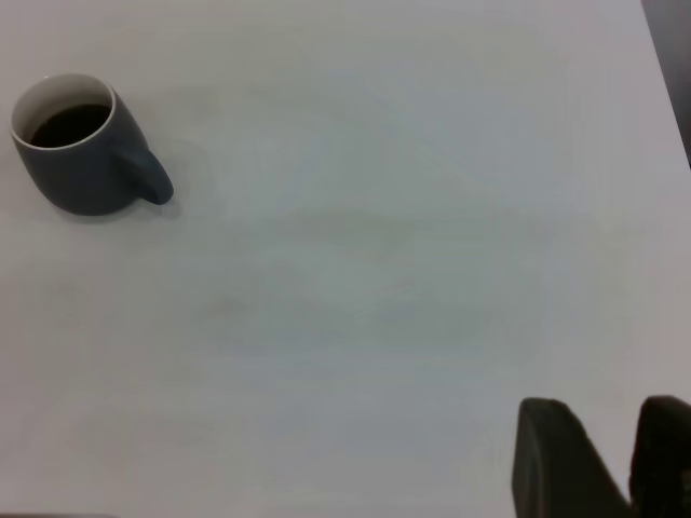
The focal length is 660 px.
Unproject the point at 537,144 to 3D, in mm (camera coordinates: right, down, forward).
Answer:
(185, -113, 618)

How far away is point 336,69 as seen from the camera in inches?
25.97

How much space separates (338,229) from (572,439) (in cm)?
46.6

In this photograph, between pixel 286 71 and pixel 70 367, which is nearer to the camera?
pixel 70 367

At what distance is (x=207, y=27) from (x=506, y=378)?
462 mm

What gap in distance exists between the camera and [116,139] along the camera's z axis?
19.98 inches

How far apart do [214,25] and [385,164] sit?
0.25m

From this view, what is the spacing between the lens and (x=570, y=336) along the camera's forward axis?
52.2 centimetres

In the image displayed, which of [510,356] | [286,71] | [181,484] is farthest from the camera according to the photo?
[286,71]

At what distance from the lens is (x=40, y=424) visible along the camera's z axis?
1.567ft

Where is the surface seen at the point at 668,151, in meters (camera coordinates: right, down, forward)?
(0.307, -0.105, 0.618)

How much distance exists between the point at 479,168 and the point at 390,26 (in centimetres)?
20.1

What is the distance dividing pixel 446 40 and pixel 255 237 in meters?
0.30

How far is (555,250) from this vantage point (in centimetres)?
56.0

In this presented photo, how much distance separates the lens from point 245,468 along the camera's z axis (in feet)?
1.53

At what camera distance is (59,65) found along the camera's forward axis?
0.65 meters

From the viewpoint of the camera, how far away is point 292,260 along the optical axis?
0.55 m

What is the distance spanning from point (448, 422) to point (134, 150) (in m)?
0.32

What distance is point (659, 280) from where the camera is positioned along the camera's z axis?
549 mm

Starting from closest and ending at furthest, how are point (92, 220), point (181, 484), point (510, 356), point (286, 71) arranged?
point (181, 484), point (510, 356), point (92, 220), point (286, 71)

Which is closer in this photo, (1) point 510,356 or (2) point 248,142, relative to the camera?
(1) point 510,356

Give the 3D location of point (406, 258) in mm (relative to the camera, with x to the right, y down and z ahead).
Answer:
(56, -5, 554)

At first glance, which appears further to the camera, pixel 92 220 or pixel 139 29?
pixel 139 29
